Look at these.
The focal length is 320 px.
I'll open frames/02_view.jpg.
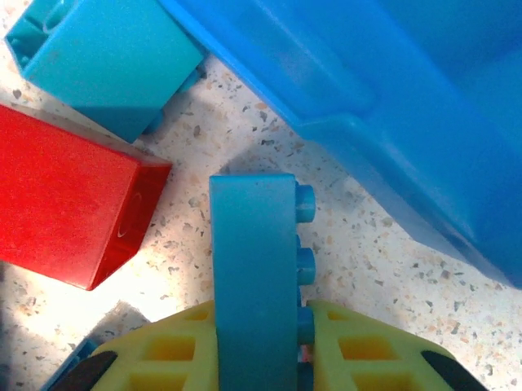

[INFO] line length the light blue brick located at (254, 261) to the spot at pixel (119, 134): 2 in
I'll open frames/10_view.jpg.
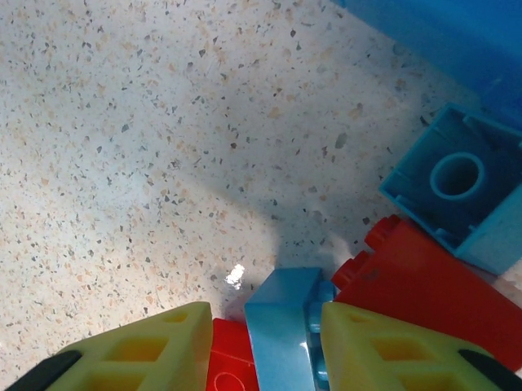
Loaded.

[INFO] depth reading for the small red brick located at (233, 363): 4 in
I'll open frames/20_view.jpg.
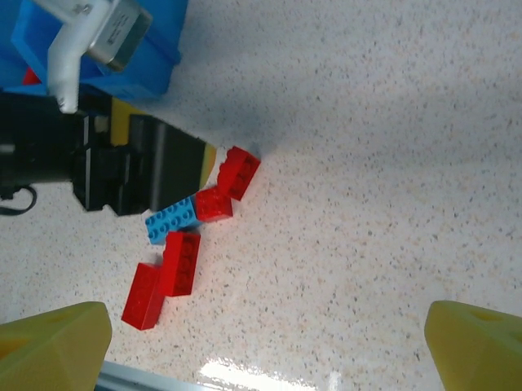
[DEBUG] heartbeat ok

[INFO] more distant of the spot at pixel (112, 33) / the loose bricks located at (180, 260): the loose bricks located at (180, 260)
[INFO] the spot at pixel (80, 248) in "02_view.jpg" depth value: 3 in
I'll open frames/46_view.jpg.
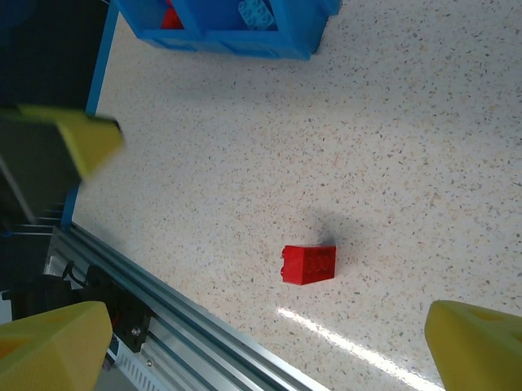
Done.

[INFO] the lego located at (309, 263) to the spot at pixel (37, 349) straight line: 9 in
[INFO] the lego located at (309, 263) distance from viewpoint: 11 in
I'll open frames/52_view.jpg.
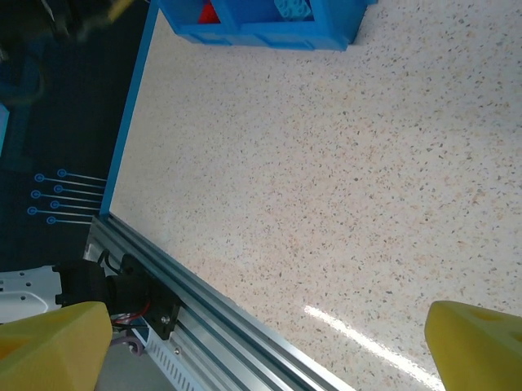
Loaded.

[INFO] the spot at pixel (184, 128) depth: 21 in
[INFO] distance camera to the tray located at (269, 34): 14 in
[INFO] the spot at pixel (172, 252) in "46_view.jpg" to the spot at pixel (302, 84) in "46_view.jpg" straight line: 11 in
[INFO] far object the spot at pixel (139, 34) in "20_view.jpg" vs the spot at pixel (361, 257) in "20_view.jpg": the spot at pixel (361, 257) in "20_view.jpg"
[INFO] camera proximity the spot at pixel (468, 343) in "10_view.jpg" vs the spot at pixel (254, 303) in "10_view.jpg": the spot at pixel (468, 343) in "10_view.jpg"
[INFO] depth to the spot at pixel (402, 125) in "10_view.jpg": 4 in
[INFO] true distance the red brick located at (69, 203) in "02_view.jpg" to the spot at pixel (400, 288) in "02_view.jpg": 4 in
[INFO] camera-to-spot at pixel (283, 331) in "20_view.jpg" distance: 11 in
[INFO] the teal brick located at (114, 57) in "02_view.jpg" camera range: 3 in
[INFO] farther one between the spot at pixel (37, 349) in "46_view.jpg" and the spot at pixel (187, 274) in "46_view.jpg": the spot at pixel (187, 274) in "46_view.jpg"
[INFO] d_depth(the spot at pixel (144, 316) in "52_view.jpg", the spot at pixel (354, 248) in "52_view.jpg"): 9 in
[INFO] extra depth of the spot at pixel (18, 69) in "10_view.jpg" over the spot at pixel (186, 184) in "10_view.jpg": 1 in
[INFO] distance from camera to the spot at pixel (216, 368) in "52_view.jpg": 16 in
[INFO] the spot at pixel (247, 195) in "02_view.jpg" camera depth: 3 in
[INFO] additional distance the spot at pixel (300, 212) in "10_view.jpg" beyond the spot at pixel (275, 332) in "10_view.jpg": 1 in
